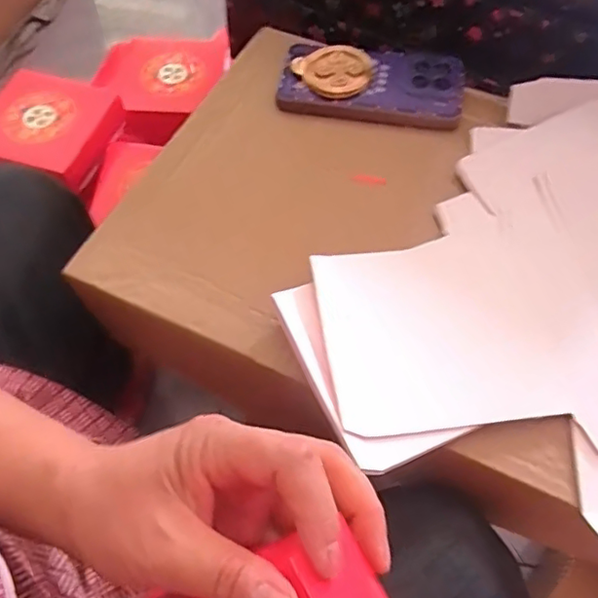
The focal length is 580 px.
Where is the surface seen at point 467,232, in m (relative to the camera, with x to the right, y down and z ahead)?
(0.121, -0.048, 0.415)

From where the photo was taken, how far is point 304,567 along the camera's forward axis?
0.20 metres

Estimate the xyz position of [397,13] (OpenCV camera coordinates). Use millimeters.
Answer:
(88, -255, 516)

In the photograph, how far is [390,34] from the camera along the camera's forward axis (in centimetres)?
53.2

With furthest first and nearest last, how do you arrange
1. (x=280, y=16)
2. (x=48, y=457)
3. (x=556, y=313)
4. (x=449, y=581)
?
(x=280, y=16)
(x=556, y=313)
(x=449, y=581)
(x=48, y=457)

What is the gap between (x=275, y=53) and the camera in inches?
20.18

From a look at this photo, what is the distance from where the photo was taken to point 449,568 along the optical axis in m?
0.32

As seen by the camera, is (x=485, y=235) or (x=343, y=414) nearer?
(x=343, y=414)

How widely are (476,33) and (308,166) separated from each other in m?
0.19

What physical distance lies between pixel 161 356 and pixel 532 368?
25.6cm

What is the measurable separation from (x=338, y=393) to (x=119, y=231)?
0.678 ft

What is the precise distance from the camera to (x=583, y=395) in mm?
354

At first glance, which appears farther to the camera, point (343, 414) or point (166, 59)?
point (166, 59)

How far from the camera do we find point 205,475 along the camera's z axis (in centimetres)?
22.1

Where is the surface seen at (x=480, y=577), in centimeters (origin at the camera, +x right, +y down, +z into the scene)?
(10.1, 15.5, 32.2)

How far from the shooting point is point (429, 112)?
47.2 centimetres

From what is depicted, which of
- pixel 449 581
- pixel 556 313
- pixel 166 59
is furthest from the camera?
pixel 166 59

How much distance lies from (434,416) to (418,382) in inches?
0.91

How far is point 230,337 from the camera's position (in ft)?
1.25

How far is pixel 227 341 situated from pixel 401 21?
1.116 ft

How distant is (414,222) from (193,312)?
0.580 ft

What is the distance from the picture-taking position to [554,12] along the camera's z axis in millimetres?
457

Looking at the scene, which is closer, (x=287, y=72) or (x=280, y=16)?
(x=287, y=72)
